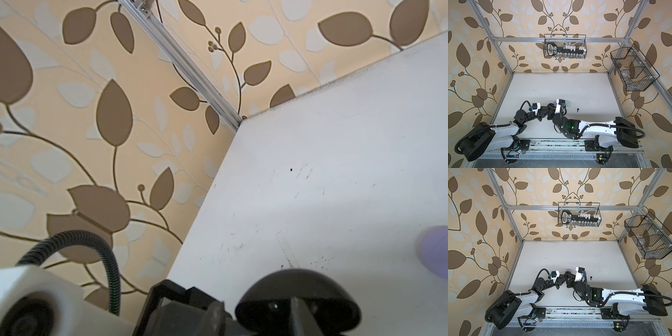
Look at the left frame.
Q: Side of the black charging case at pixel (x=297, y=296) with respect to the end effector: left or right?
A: Right.
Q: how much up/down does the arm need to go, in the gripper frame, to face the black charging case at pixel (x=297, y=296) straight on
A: 0.8 centimetres up.
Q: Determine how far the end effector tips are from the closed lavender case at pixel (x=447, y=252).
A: 26.7 centimetres.
